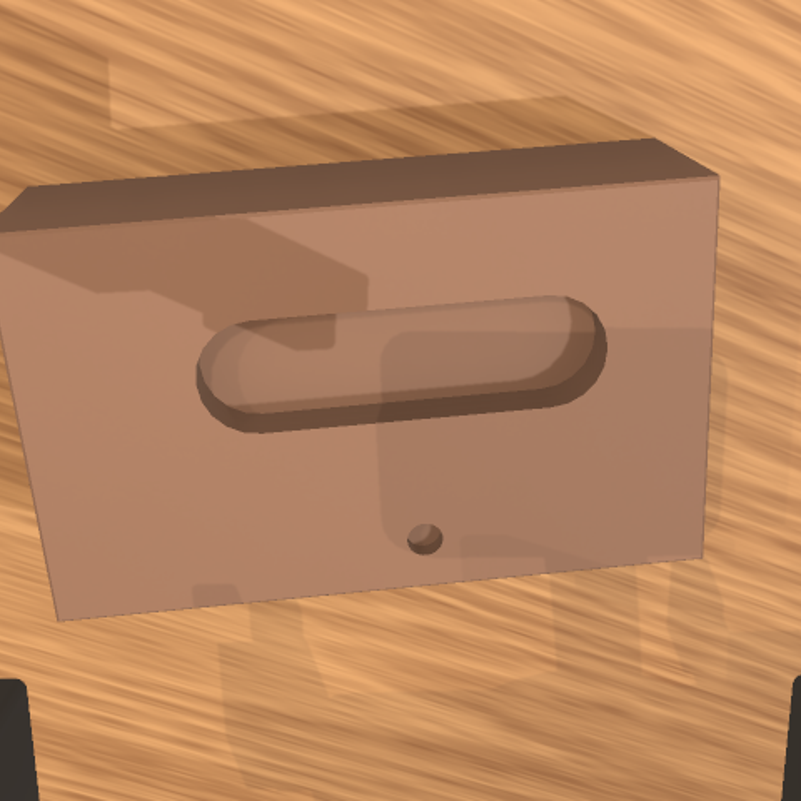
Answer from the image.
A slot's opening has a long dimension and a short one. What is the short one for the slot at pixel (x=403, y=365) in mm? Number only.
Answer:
17
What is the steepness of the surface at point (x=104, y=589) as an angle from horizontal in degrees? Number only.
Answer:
0
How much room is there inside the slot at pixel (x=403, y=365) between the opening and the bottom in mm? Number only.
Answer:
8
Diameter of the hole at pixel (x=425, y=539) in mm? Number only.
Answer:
5
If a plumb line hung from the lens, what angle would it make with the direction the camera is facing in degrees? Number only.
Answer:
23
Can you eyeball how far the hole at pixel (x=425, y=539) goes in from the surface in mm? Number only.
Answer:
3
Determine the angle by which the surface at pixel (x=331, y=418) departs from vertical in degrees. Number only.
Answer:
0
